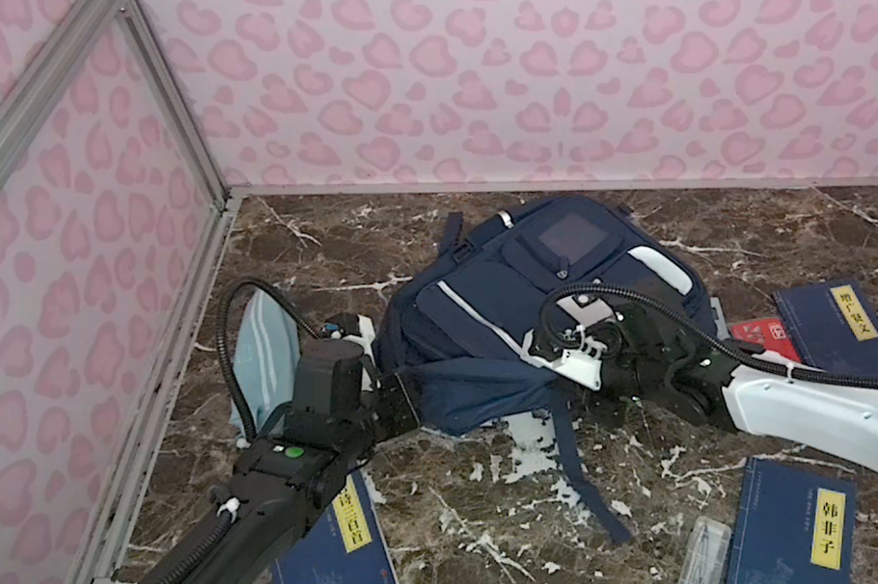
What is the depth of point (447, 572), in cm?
83.7
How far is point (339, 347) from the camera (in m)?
0.69
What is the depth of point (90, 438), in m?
0.94
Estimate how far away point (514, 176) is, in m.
1.26
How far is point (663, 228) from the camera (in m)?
1.18
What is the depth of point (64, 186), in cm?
88.5
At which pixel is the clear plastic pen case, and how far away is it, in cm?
(706, 550), 84.7 cm
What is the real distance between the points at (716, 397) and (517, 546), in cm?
34.9
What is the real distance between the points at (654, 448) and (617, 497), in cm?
8.5
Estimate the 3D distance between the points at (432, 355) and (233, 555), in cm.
40.9
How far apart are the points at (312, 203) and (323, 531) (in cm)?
57.0
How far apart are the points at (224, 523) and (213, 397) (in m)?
0.49
